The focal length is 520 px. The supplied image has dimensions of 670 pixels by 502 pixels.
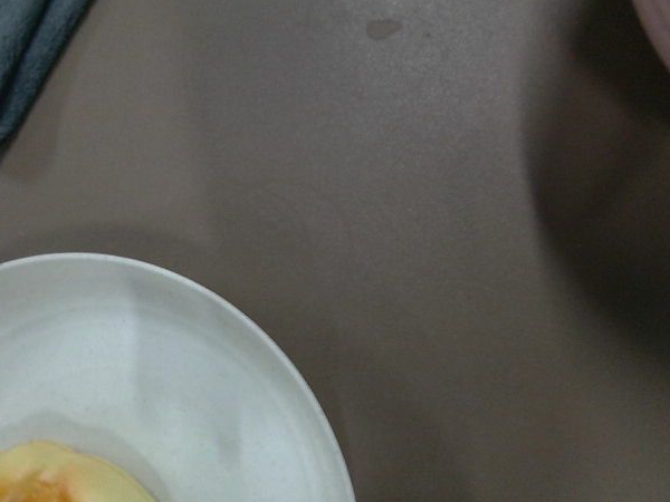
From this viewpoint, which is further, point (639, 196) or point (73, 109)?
point (73, 109)

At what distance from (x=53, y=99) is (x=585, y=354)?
9.03 inches

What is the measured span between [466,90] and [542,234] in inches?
2.37

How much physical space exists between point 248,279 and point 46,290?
0.075m

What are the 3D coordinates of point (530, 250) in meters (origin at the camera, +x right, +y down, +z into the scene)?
(0.070, 0.000, 0.186)

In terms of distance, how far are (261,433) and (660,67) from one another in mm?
194

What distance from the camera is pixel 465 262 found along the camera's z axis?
0.618 feet

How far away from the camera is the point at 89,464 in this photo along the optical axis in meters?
0.185

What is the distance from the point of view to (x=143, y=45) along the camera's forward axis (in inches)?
8.30

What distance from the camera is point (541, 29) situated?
191mm

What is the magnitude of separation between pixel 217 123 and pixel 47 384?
0.396 feet

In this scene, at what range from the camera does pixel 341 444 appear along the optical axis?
18.8 centimetres

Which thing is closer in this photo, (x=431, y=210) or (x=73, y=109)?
(x=431, y=210)

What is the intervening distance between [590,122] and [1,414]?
9.77 inches

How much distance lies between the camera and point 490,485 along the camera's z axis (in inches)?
7.12

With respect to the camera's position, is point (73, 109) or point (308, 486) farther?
point (73, 109)

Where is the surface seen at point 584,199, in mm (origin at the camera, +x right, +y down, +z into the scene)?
(89, -19, 185)

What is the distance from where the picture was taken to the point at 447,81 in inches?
7.66

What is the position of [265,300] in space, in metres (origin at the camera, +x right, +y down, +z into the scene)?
(-0.027, 0.019, 0.196)

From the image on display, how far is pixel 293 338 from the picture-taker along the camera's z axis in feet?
0.635

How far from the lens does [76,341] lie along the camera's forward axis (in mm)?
196
